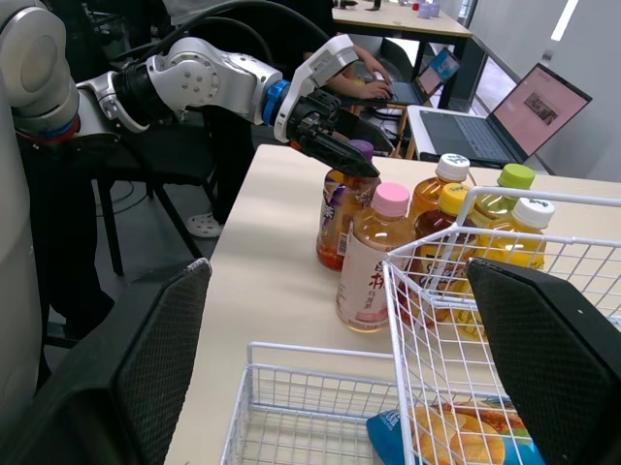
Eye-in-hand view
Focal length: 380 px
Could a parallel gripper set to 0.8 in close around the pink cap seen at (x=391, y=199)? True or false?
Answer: false
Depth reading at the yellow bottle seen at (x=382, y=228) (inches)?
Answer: Roughly 13.4 in from the viewpoint.
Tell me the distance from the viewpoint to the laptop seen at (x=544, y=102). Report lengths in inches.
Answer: Depth: 45.0 in.
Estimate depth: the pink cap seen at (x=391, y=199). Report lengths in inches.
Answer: 13.0 in from the camera.
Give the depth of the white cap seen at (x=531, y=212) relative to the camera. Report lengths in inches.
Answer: Approximately 13.1 in.
